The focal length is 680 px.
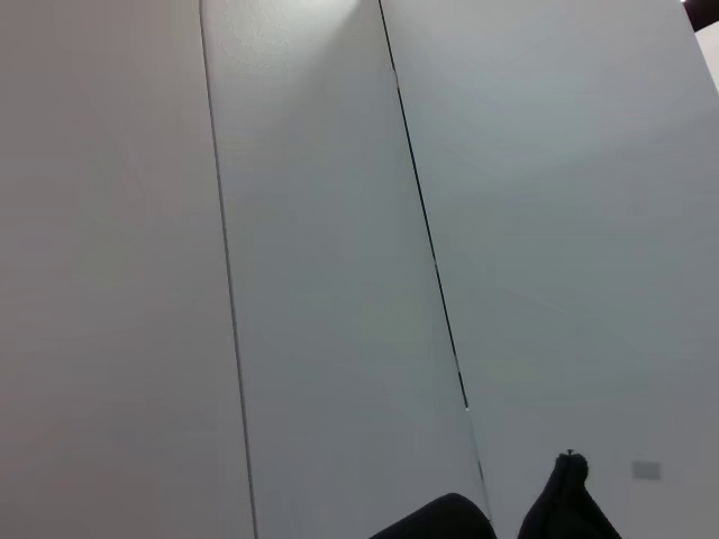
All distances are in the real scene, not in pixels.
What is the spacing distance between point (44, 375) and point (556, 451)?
63.6 centimetres

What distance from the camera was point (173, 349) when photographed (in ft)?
1.76

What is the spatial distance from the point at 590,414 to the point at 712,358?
155 mm

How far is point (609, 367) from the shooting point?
2.819 feet

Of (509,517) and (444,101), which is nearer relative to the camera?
(509,517)

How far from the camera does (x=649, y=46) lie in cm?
93.4

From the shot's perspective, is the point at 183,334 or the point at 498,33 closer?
the point at 183,334

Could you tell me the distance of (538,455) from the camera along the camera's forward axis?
86.8 centimetres

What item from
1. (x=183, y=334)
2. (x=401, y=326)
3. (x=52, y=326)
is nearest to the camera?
(x=52, y=326)

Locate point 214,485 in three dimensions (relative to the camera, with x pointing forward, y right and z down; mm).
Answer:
(526, -105, 163)

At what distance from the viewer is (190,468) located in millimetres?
513

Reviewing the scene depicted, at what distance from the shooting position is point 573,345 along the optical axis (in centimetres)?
88.5

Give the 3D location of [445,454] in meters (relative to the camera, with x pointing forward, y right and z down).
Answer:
(0.829, 0.113, 0.220)

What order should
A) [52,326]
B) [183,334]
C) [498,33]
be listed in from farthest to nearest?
[498,33]
[183,334]
[52,326]

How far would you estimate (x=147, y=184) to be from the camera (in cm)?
57.1

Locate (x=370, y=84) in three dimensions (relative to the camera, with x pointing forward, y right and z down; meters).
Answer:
(1.029, 0.027, -0.282)

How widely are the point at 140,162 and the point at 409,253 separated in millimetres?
453

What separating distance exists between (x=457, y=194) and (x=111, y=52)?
56.3 centimetres

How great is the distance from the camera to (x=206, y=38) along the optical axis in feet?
2.32

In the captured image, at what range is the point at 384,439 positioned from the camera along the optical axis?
734mm

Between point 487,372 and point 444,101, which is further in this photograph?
point 444,101

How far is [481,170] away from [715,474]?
493 millimetres

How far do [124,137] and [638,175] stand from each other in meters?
0.65
